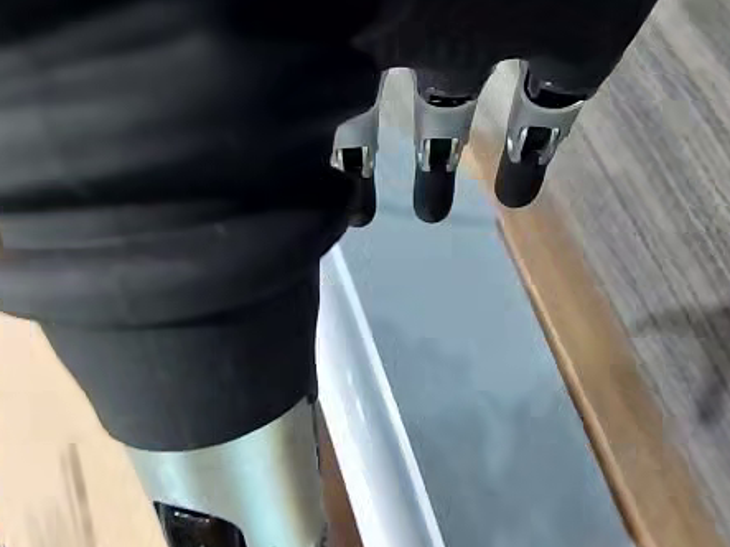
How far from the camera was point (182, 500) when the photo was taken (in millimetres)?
58

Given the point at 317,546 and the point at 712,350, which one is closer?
the point at 317,546

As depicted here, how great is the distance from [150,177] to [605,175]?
645 millimetres

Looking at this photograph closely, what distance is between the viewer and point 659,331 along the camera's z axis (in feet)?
1.82

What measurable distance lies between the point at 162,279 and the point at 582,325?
53.3 cm

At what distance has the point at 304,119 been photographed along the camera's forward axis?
5.2cm

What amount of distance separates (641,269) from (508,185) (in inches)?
19.18

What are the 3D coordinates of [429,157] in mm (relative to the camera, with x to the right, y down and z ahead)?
(22, -38, 170)

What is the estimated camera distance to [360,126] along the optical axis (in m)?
0.14

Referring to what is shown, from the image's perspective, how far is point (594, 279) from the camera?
602 millimetres

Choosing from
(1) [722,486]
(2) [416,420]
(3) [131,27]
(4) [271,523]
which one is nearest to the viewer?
(3) [131,27]

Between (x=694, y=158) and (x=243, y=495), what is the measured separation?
25.09 inches

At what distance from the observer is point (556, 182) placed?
638 millimetres

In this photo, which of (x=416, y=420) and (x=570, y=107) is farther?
(x=416, y=420)

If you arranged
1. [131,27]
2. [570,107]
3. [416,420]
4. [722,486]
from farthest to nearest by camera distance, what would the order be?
[722,486] > [416,420] > [570,107] > [131,27]

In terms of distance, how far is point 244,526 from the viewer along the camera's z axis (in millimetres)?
61

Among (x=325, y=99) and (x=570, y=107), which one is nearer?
(x=325, y=99)

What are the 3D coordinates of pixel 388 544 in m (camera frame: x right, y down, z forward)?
(0.011, 0.119, 0.206)

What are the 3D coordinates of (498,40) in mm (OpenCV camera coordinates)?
(19, -33, 76)

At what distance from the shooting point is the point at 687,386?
21.08 inches

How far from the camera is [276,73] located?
48 mm

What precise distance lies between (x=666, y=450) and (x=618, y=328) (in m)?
0.14

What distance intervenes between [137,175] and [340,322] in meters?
0.21
